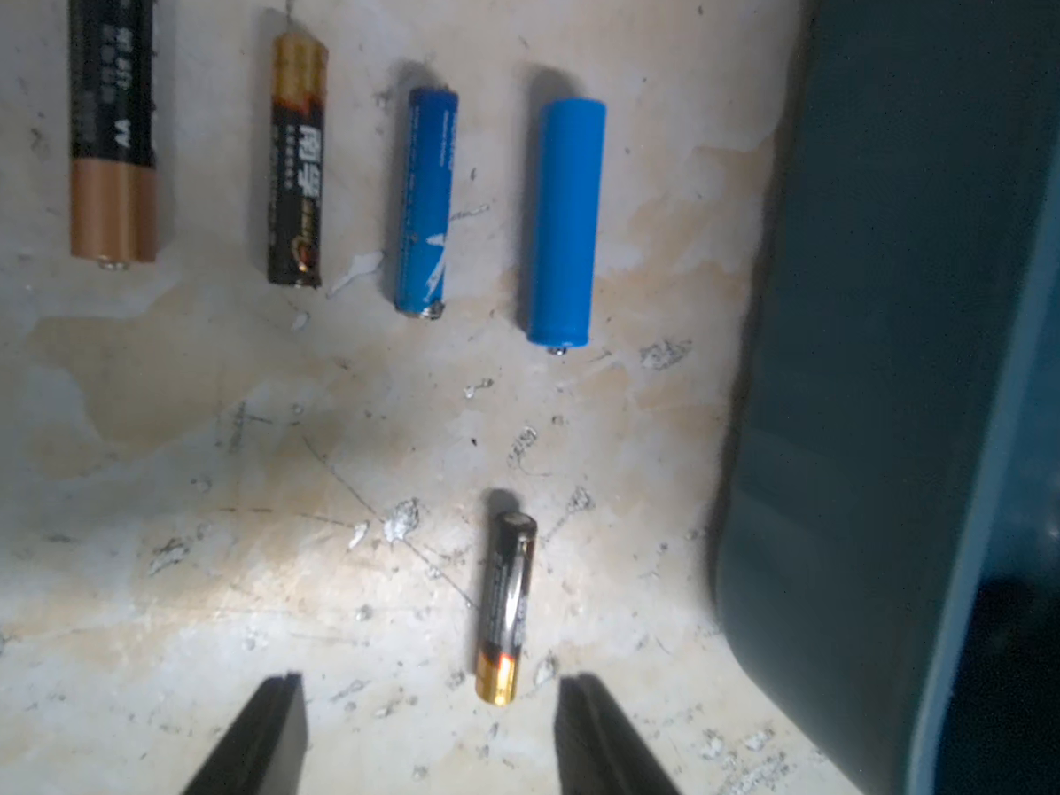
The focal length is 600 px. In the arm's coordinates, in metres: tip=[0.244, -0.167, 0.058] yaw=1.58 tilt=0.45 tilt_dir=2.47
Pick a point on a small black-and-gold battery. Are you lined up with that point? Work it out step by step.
Small black-and-gold battery: at (504, 602)
Spot straight below the gripper: (389, 570)
Offset right in the image ≈ 0.026 m
Offset up in the image ≈ -0.007 m
Image right, in the arm's axes = (cos(yaw), sin(yaw)) = (cos(1.58), sin(1.58)) = (-0.009, 1.000)
Image up, in the arm's axes = (-sin(yaw), cos(yaw)) = (-1.000, -0.009)
Move = offset right × image right + offset up × image up = 0.026 × (-0.009, 1.000) + (-0.007) × (-1.000, -0.009) = (0.007, 0.026) m
Goal = tip + move = (0.244, -0.167) + (0.007, 0.026) = (0.251, -0.141) m
Length of the move = √(0.007² + 0.026²) = 0.027 m
Lined up (within 0.02 m)? 0.027 ≥ 0.02, so no
